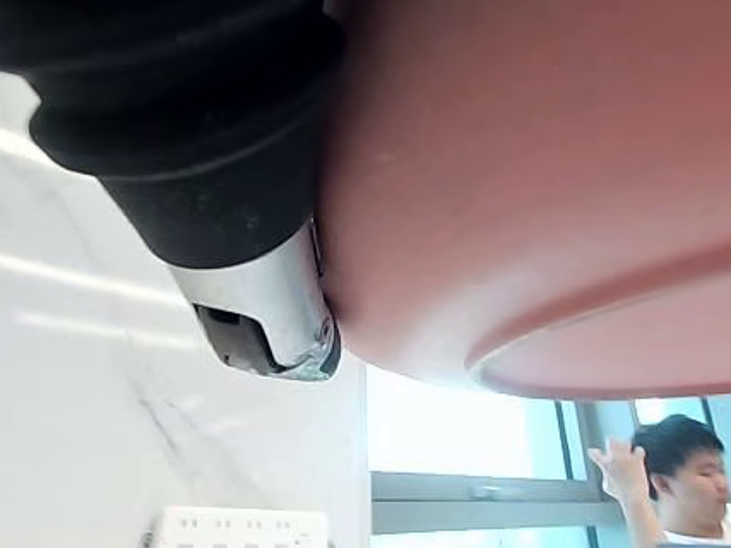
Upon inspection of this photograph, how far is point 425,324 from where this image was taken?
0.315 ft

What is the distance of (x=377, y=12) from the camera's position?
0.217 feet

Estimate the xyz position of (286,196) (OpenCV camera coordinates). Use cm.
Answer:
(-1.1, -1.1, 7.5)

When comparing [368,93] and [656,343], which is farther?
[656,343]

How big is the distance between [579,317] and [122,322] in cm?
55.4

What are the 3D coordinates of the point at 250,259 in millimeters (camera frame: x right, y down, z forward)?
(-18, -2, 80)

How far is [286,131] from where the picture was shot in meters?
0.066

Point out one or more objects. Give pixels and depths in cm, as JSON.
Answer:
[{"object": "pink cup", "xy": [613, 103], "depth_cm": 6.5}]

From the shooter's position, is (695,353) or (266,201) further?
(695,353)

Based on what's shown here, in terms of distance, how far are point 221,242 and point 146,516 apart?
21.75 inches

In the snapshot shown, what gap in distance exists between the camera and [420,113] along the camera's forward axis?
0.066 m

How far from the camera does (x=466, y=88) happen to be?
2.53 inches

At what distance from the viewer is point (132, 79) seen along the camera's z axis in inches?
2.23

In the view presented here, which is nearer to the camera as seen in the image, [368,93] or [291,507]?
[368,93]

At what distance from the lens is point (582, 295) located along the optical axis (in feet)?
0.232

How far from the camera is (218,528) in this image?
22.06 inches

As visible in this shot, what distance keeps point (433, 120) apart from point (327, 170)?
2.1 cm
